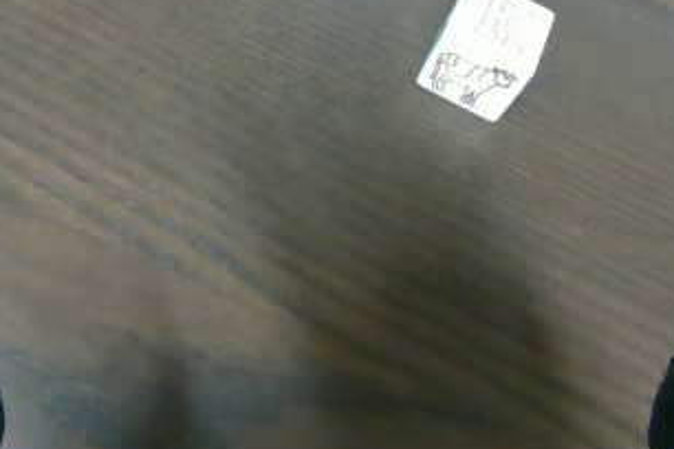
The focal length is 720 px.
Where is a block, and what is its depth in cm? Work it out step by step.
Location: (483, 60)
Edge pixels: (442, 27), (533, 72)
Size in pixels = √((533 - 442)² + (72 - 27)²) = 102 px
Real size ≈ 3.1 cm
Distance from the camera = focal length · real size / size in pixels = 720 · 3.1 / 102 = 21.9 cm
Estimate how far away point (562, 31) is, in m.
0.270
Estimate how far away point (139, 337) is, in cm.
18.1
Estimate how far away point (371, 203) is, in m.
0.215
